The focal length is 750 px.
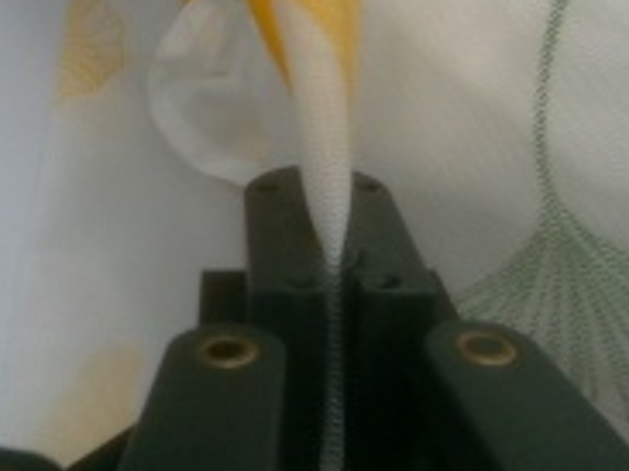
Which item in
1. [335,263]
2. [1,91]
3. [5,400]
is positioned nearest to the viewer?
[335,263]

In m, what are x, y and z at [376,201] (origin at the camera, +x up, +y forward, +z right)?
(0.005, 0.101, 0.008)

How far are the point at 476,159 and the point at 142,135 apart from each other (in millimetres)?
80

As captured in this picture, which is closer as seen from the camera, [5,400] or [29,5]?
[5,400]

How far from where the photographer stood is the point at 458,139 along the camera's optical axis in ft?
0.557

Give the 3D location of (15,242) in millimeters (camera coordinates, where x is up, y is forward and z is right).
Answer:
(-2, 173, -72)

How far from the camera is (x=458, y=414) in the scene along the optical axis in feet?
0.216

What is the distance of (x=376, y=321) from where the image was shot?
3.16 inches

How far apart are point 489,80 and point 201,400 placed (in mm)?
127

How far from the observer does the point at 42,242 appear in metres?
0.174

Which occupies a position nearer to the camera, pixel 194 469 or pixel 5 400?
pixel 194 469

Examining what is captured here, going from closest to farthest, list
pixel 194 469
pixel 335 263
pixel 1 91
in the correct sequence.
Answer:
pixel 194 469
pixel 335 263
pixel 1 91

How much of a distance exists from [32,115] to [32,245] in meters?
0.036

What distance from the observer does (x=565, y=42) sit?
6.87 inches

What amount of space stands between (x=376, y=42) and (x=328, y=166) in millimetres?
83

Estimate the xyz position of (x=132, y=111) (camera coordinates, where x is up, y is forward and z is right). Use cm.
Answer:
(3.1, 18.4, -4.6)

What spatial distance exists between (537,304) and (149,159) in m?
0.096

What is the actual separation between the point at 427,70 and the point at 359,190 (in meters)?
0.074

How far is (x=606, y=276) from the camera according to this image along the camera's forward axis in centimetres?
17.1

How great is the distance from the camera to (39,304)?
16.9 cm

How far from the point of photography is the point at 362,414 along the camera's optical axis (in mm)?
82

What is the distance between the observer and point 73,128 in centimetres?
18.3

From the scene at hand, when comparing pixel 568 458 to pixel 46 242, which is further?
pixel 46 242
